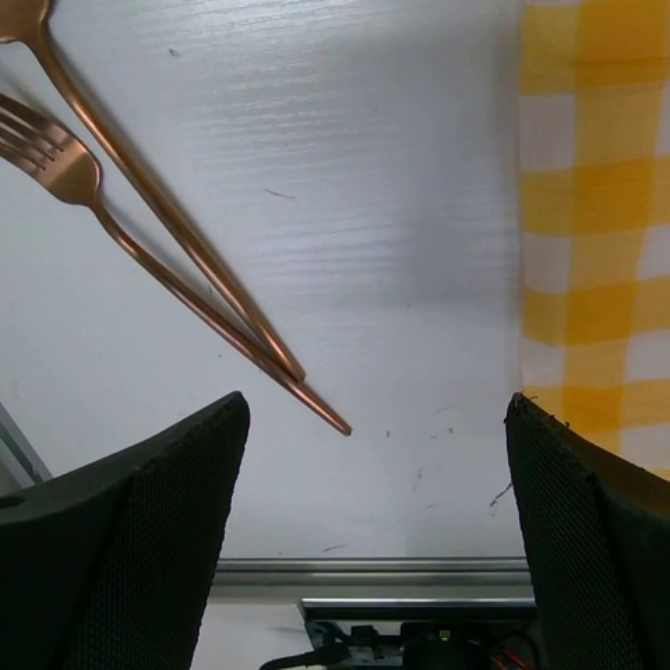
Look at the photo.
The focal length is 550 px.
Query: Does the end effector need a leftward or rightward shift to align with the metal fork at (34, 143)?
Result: left
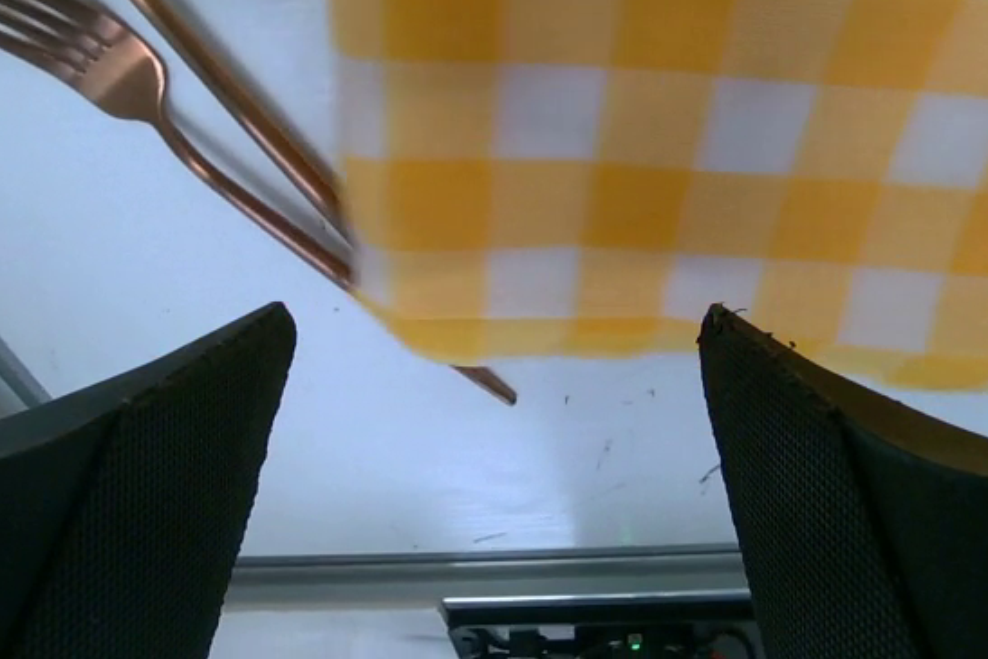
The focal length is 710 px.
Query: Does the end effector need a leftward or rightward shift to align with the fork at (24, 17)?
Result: left
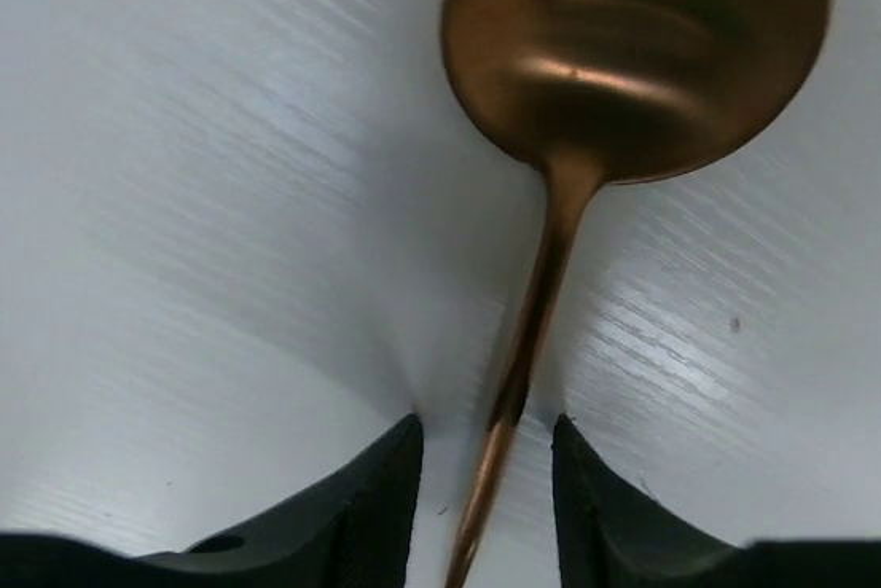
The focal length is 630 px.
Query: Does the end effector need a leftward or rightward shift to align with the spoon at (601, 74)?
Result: right
